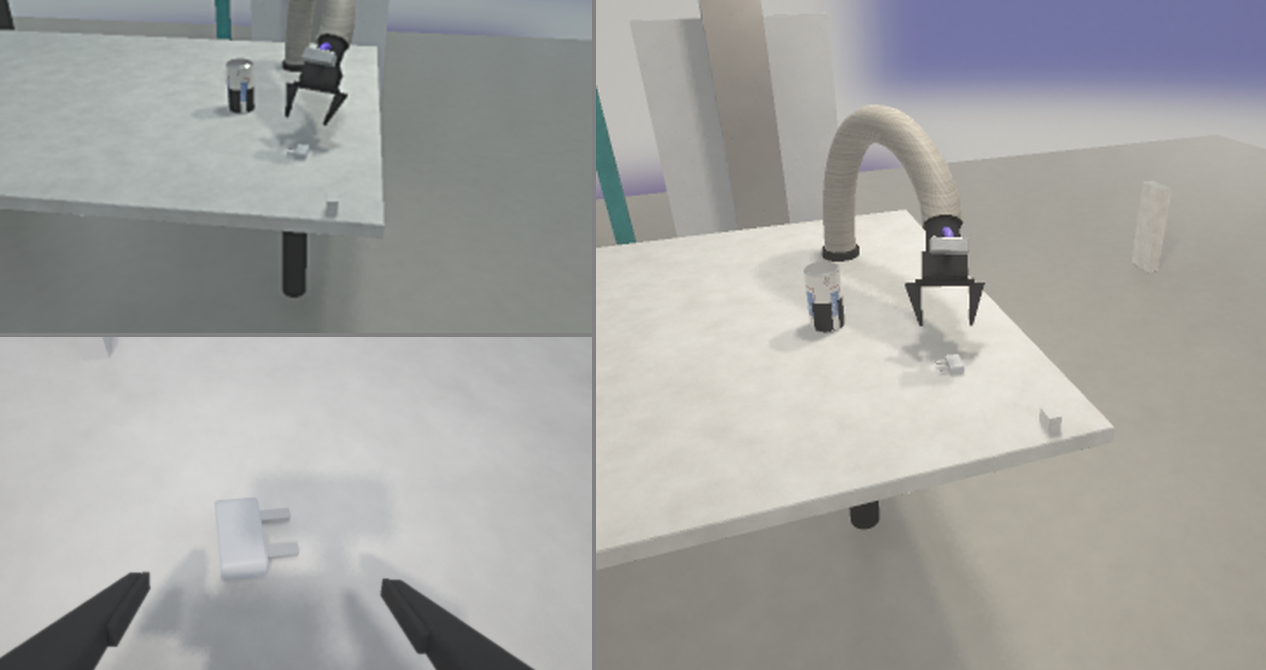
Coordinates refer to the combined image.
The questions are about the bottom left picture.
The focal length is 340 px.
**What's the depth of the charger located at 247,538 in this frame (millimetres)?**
174 millimetres

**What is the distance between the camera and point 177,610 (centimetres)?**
17 centimetres

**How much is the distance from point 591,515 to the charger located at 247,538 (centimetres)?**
22 centimetres

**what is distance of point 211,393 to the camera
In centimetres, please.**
25 centimetres

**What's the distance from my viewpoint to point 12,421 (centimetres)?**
21 centimetres

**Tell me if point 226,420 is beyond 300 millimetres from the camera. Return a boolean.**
False

